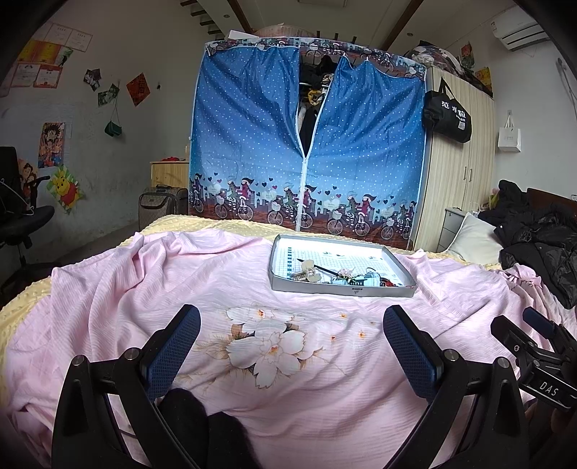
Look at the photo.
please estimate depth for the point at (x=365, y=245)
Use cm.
68.5 cm.
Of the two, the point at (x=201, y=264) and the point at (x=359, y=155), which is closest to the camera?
The point at (x=201, y=264).
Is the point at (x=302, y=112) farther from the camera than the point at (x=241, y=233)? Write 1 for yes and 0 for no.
1
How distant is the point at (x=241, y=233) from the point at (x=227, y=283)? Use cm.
29.7 cm.
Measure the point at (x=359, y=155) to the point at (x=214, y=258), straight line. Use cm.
107.6 cm.
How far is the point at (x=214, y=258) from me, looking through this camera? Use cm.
46.2 cm.
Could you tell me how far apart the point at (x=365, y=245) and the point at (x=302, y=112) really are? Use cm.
97.4 cm.
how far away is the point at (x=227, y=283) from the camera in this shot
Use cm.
40.3 cm.
